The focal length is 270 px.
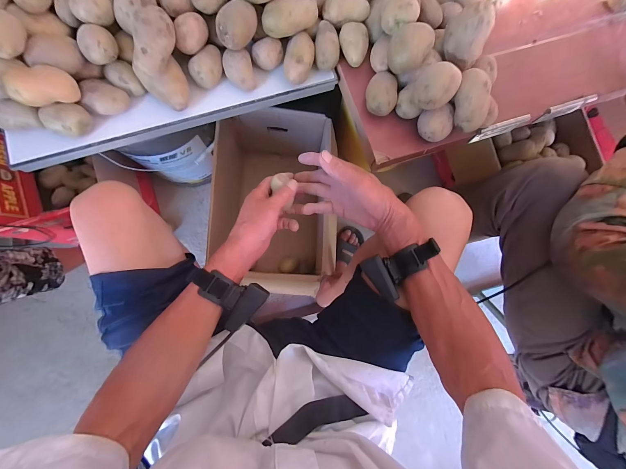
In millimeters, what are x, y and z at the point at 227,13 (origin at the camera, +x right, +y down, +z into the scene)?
(-131, -339, 409)

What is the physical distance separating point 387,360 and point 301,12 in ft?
1.87

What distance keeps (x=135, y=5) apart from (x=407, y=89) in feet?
1.44

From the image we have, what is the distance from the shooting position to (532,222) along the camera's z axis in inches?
17.64

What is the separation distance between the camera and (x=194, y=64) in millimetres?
447

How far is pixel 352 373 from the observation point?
41.3 centimetres

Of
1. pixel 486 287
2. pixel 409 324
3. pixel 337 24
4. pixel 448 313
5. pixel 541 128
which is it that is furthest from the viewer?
pixel 486 287

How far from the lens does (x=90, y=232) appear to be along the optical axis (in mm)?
406

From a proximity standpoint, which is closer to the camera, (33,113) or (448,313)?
(448,313)

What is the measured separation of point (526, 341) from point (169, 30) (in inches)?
32.12

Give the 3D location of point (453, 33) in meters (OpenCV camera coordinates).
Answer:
(0.224, -0.320, 0.425)

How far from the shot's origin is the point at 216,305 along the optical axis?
1.153ft

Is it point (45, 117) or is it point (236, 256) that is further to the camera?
point (45, 117)

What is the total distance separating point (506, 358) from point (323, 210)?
30.8 centimetres

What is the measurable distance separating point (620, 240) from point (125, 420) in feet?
2.04

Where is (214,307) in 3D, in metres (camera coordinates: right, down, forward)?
(-0.128, 0.095, 0.348)

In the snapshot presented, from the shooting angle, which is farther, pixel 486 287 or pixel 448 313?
pixel 486 287

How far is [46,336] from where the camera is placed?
30.86 inches

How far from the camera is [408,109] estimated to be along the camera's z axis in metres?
0.46

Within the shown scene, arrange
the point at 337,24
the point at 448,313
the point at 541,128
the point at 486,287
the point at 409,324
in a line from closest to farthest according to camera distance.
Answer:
1. the point at 448,313
2. the point at 409,324
3. the point at 337,24
4. the point at 541,128
5. the point at 486,287

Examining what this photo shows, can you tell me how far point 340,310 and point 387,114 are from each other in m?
0.36

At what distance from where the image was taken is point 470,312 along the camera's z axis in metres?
0.33

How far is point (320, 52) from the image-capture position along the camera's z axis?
0.47 meters
